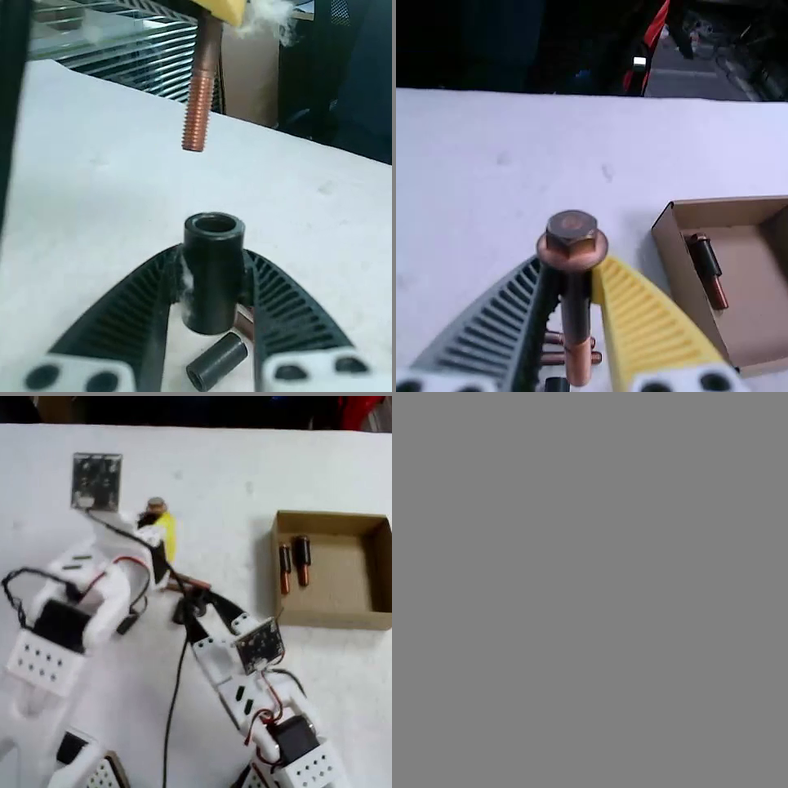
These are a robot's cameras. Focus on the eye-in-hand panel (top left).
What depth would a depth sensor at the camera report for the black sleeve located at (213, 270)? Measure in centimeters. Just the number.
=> 11.9
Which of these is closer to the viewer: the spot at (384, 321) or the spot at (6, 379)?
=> spot at (6, 379)
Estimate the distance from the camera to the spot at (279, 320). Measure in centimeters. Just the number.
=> 9.2
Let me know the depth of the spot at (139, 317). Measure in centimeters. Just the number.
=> 9.6
